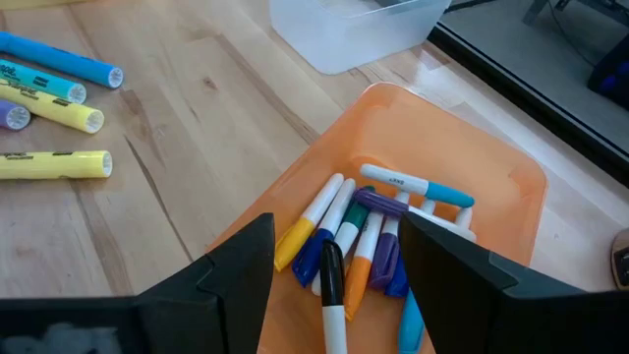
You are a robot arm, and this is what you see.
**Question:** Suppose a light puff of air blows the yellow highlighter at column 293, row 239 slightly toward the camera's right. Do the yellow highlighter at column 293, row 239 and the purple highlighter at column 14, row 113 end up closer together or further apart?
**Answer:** further apart

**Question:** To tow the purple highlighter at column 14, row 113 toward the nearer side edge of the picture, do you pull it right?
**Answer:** no

